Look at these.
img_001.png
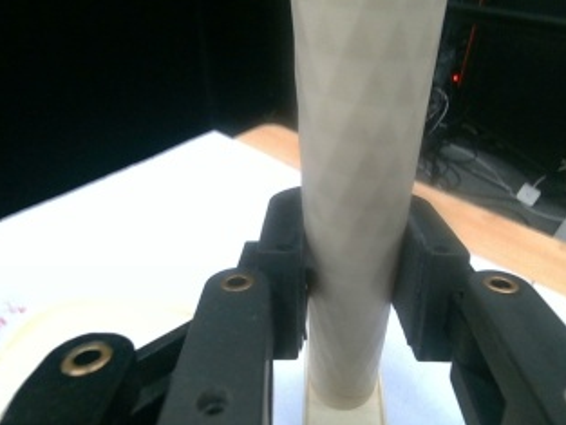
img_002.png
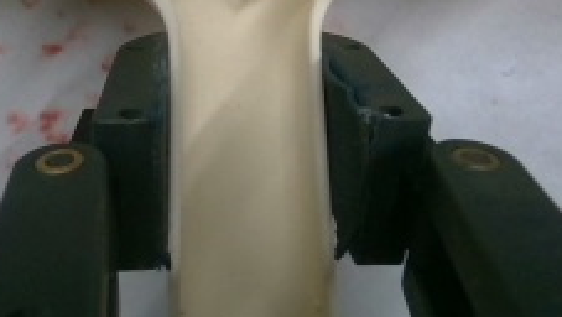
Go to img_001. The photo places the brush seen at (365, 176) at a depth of 7.2 cm.
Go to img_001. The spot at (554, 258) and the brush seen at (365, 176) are 36.3 cm apart.
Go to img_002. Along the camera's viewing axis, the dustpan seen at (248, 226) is 9.4 cm out.
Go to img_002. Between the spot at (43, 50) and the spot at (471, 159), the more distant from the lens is the spot at (43, 50).
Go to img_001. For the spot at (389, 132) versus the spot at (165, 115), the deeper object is the spot at (165, 115).
